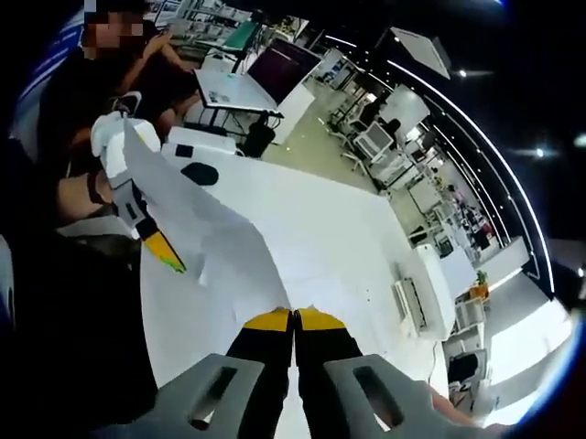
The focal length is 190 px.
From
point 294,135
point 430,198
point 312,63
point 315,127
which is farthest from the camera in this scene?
point 430,198

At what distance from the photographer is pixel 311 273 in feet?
1.585

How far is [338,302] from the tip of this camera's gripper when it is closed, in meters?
0.397

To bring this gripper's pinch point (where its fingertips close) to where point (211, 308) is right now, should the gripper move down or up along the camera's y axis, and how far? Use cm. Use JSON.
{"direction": "down", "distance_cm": 10.5}

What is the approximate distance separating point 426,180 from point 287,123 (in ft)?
14.829

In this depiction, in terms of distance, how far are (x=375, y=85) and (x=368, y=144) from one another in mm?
2211

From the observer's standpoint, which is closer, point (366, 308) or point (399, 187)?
point (366, 308)

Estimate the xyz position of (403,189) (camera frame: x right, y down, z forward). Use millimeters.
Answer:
(3008, -883, 4623)

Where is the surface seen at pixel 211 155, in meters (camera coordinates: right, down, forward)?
(-0.240, -0.198, 0.511)

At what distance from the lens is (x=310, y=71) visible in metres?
0.460

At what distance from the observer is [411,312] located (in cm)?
61.2

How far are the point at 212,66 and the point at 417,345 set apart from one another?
7.348ft

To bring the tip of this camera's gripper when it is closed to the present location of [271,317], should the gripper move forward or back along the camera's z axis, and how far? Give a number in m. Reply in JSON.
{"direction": "back", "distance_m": 0.032}

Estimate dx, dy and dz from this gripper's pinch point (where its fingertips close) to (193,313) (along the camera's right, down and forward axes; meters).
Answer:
(-0.189, 0.108, 0.156)

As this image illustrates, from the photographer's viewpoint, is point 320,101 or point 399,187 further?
point 320,101

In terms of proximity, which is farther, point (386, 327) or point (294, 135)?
point (294, 135)

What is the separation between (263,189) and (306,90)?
170.2cm

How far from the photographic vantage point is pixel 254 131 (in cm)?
150.1

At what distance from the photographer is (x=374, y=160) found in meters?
2.725

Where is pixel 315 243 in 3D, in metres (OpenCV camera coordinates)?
(0.063, 0.062, 0.548)

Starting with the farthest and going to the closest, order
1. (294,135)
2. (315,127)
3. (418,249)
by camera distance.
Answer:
(315,127), (294,135), (418,249)

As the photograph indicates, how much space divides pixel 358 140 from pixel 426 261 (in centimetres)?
257.5

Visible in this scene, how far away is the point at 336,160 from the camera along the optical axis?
304.9 cm

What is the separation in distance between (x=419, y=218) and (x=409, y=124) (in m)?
3.001

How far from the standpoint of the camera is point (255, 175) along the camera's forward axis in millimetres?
564

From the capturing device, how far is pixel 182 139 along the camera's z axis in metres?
0.468

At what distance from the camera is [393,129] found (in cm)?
247.0
